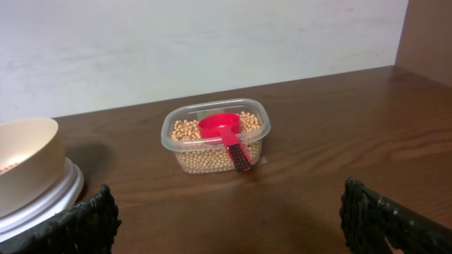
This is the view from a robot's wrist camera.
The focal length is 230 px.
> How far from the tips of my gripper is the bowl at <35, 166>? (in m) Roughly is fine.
0.28
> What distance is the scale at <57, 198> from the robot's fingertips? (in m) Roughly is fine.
0.31
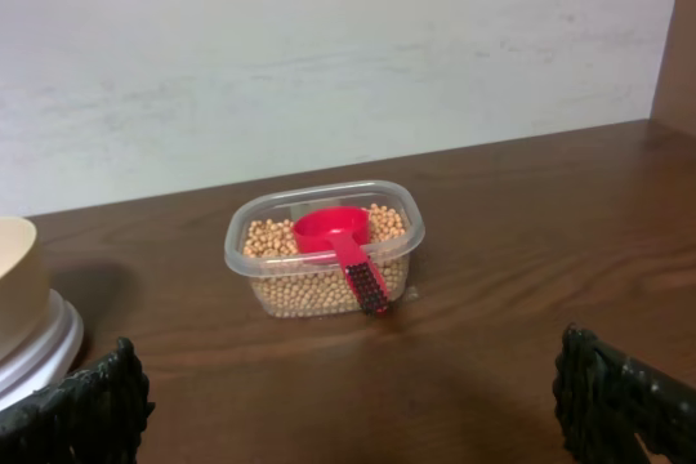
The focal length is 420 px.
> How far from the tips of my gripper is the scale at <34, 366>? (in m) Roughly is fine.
0.31
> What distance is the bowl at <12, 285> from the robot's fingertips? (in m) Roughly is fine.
0.29
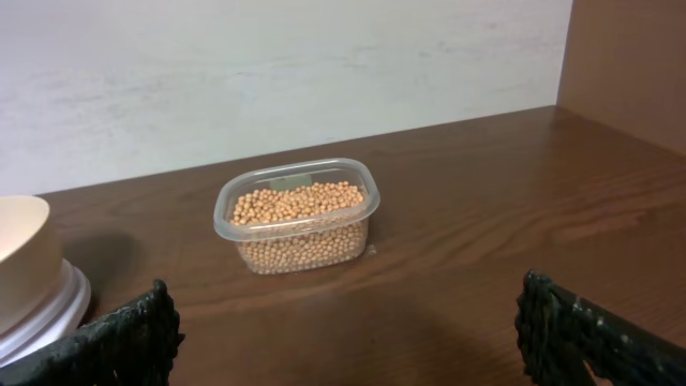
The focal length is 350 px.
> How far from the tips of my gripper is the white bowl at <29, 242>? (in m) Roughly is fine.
0.30
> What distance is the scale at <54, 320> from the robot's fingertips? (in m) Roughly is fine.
0.33
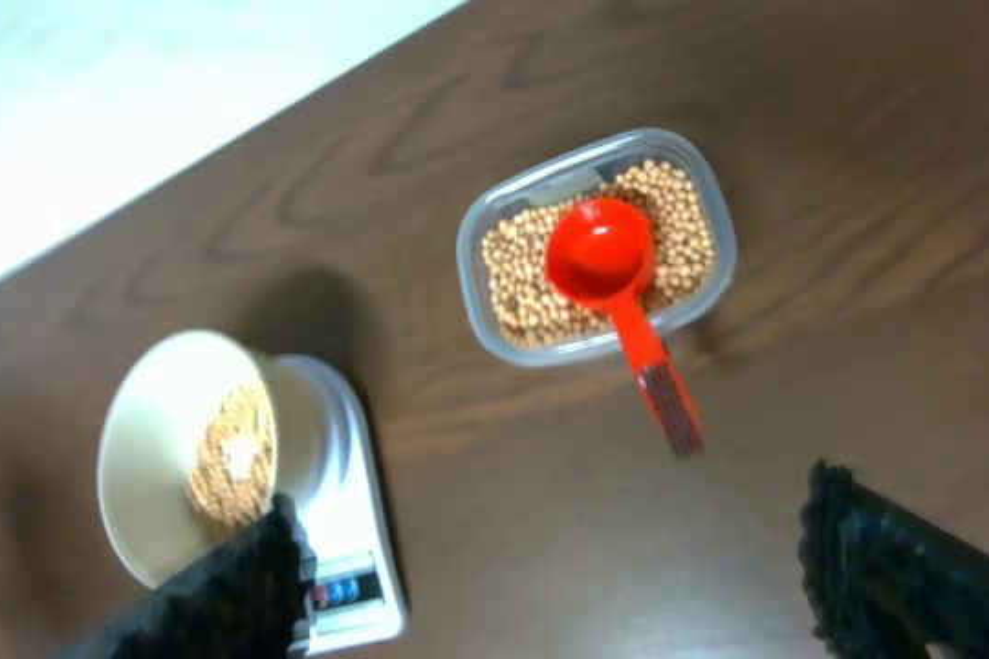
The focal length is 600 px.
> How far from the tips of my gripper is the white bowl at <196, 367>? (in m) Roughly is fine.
0.43
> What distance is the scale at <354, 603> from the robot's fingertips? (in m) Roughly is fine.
0.39
